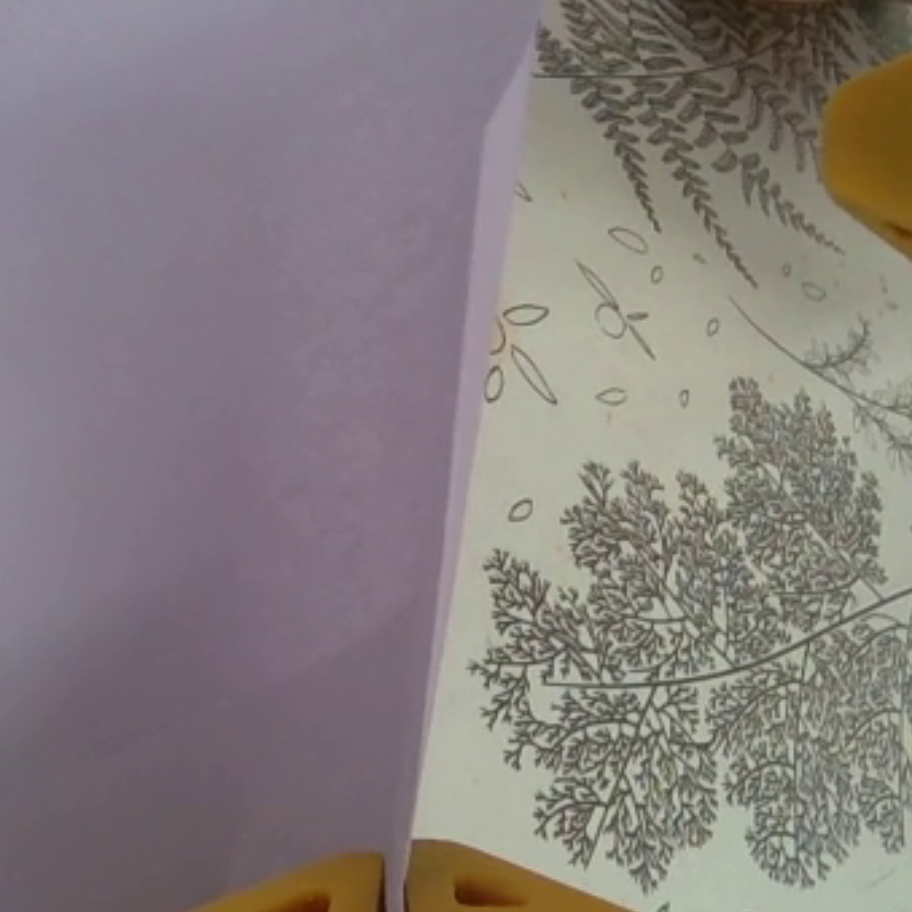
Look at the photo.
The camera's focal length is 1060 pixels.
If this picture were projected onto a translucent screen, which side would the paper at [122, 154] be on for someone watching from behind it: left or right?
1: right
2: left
1

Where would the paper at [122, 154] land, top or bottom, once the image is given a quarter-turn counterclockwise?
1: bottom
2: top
1

